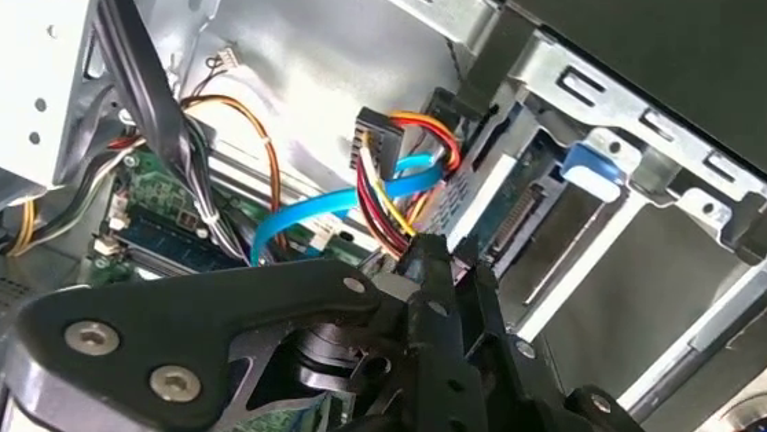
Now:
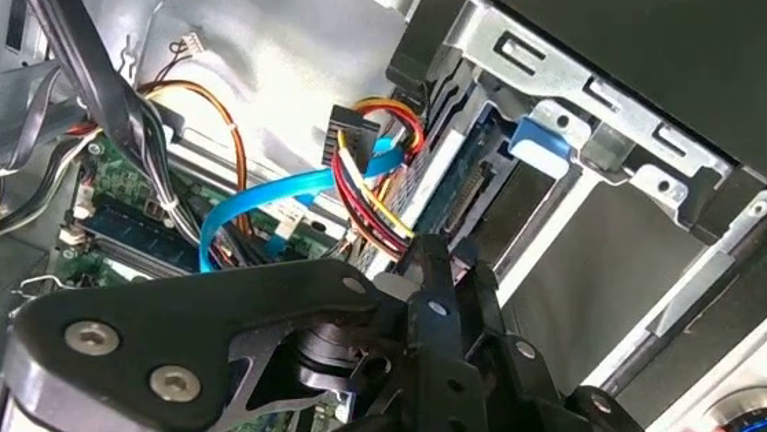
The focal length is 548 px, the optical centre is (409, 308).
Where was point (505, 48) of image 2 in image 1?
[566, 81]
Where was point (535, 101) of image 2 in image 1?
[589, 128]
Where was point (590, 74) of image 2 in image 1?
[647, 106]
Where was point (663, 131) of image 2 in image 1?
[713, 158]
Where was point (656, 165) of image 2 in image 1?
[703, 189]
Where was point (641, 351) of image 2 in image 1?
[681, 365]
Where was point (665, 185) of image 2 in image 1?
[710, 207]
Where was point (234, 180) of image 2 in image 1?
[267, 193]
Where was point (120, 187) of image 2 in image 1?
[153, 198]
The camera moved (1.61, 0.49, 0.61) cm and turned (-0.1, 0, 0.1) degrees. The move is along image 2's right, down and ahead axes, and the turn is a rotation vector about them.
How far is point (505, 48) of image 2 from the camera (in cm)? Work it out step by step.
Same point in image 1: (566, 81)
Lens distortion: small
Corrected for the turn = (566, 81) rotated by (0.1, 0, -0.1) degrees = (566, 80)
Shift in x = 566 - 505 = 61 px
Pixels from centre = 566 - 409 = 157 px
Depth = (focal length × move right - pixels from centre × move ahead) / shift = (548 × 1.61 - 157 × 0.61) / 61 = (882.28 - 95.77) / 61 = 786.51 / 61 = 12.9 cm
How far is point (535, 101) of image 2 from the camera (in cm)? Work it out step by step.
Same point in image 1: (589, 128)
Lens distortion: small
Corrected for the turn = (589, 128) rotated by (0.1, 0, -0.1) degrees = (589, 127)
Shift in x = 589 - 535 = 54 px
Pixels from centre = 589 - 409 = 180 px
Depth = (focal length × move right - pixels from centre × move ahead) / shift = (548 × 1.61 - 180 × 0.61) / 54 = (882.28 - 109.8) / 54 = 772.48 / 54 = 14.3 cm
